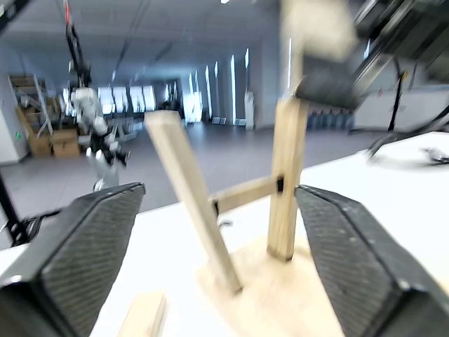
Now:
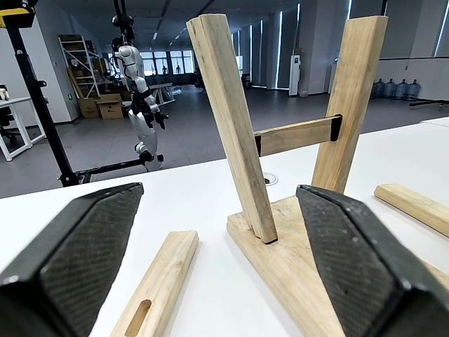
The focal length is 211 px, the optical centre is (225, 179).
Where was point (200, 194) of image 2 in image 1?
[167, 244]
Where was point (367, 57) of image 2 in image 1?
[295, 132]
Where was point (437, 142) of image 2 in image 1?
[369, 174]
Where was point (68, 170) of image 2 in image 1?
[15, 216]
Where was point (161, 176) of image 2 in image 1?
hidden
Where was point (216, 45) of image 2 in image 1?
[174, 137]
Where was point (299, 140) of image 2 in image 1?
[252, 197]
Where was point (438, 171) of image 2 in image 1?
[370, 201]
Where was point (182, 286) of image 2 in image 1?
out of view
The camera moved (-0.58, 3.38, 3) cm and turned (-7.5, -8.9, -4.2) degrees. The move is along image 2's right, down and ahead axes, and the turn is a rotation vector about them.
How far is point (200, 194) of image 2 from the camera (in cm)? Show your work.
Match in image 1: (167, 244)
Lens distortion: small
Corrected for the turn = (167, 244) rotated by (7.5, 8.9, 4.2) degrees = (199, 210)
Parallax in y = 210 - 194 = 16 px
Pixels from centre = 210 - 179 = 31 px
Depth = (focal length * move down - pixels from centre * move ahead) / parallax = (211 * 3.38 - 31 * 3) / 16 = (713.18 - 93) / 16 = 620.18 / 16 = 38.8 cm
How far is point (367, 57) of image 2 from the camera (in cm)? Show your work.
Match in image 1: (295, 132)
Lens distortion: small
Corrected for the turn = (295, 132) rotated by (7.5, 8.9, 4.2) degrees = (342, 105)
Parallax in y = 105 - 57 = 48 px
Pixels from centre = 105 - 179 = -74 px
Depth = (focal length * move down - pixels from centre * move ahead) / parallax = (211 * 3.38 - (-74) * 3) / 48 = (713.18 - (-222)) / 48 = 935.18 / 48 = 19.5 cm
